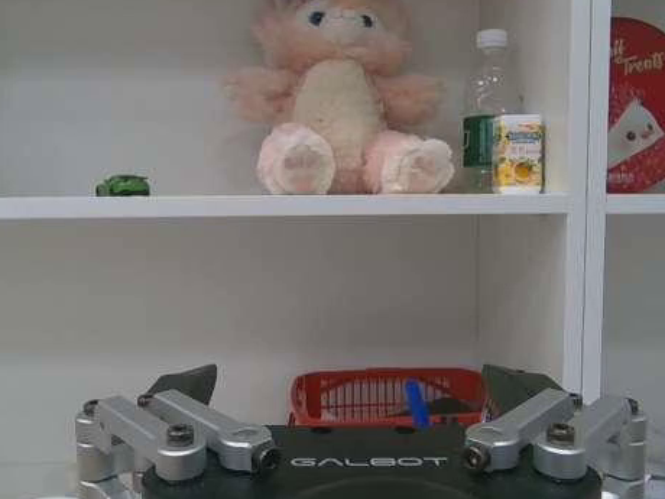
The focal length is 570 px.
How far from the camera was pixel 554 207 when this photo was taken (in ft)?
1.756

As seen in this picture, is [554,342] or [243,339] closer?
[554,342]

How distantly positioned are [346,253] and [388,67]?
0.803 feet

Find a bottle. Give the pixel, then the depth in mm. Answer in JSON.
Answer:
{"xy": [493, 107], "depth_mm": 614}

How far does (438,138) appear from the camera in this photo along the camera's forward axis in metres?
0.758

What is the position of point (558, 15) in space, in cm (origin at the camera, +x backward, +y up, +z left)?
(-54.7, 22.5, -21.7)

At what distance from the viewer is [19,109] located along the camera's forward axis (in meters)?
0.710

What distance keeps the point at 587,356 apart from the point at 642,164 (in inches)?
11.75

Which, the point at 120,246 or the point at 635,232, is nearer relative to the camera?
the point at 120,246

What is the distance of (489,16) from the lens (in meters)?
0.721

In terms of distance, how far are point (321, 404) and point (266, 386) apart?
0.256ft

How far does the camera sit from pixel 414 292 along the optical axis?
0.776m

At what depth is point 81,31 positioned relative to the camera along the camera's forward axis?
2.324 feet

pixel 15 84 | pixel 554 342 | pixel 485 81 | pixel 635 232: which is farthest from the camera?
pixel 635 232

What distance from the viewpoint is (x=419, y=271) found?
775mm

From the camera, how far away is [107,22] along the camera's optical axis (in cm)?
71.0

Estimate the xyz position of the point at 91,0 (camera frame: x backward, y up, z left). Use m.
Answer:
(-0.706, 0.314, 0.304)

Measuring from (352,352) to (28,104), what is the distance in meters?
0.528
